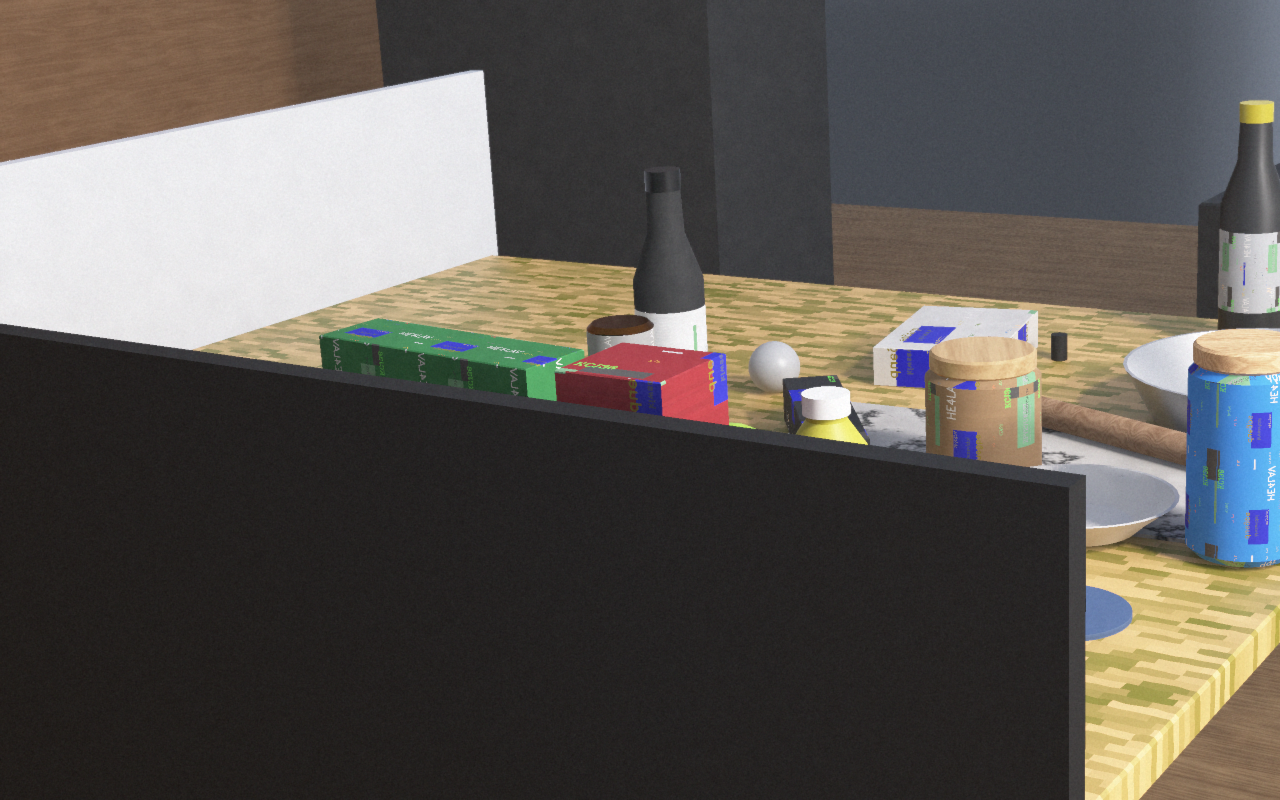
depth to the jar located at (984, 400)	1.45 m
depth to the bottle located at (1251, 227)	1.79 m
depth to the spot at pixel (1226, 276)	1.82 m
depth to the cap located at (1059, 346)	1.83 m
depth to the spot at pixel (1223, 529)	1.30 m
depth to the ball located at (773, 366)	1.76 m
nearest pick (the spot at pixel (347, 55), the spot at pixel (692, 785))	The spot at pixel (692, 785)
